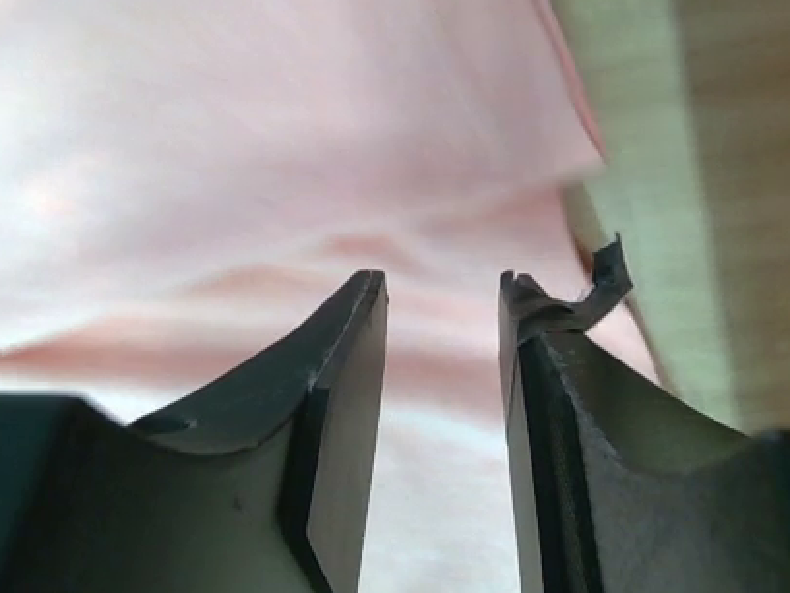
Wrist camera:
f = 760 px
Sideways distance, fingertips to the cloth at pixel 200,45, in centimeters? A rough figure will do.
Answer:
6 left
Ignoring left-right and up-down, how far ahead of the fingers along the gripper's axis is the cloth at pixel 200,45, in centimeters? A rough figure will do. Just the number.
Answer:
6
